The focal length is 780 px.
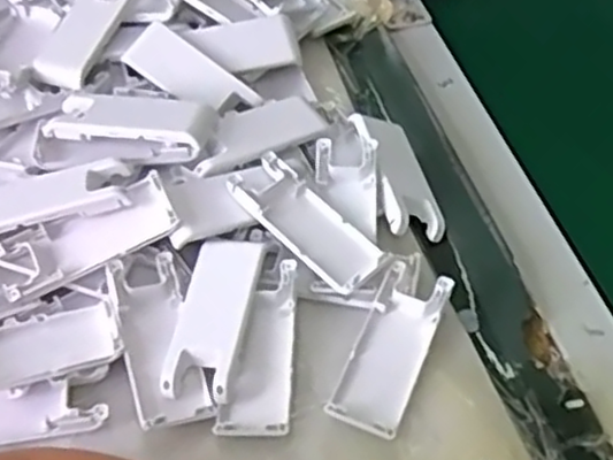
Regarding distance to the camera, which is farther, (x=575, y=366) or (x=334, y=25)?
(x=334, y=25)

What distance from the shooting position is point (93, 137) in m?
0.493

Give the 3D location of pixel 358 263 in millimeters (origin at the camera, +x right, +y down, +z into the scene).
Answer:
(30, 20, 453)

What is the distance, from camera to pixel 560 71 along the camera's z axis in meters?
0.735

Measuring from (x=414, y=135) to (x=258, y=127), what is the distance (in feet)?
0.382

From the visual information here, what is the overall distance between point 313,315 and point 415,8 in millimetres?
317

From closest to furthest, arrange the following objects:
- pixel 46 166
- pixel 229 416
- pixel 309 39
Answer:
pixel 229 416 → pixel 46 166 → pixel 309 39

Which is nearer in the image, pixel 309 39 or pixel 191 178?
pixel 191 178

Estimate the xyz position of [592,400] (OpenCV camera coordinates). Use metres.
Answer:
(0.157, 0.094, 0.429)

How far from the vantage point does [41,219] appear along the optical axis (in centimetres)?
45.7

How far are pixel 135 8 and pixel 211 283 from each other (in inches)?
10.00

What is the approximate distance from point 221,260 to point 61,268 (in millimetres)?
91

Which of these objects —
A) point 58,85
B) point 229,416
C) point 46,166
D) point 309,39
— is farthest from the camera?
point 309,39

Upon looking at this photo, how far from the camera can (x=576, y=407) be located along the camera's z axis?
42.7 centimetres

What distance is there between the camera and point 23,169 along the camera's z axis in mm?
490

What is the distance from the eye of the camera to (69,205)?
458 mm

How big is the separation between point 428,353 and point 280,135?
0.578ft

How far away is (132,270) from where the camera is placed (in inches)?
18.45

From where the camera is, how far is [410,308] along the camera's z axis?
0.450m

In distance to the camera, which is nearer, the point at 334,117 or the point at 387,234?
the point at 387,234

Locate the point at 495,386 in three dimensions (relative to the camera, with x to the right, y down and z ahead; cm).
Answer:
(10.4, 8.6, 43.0)

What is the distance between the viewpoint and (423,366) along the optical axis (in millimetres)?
427

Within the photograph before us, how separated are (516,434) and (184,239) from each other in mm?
214
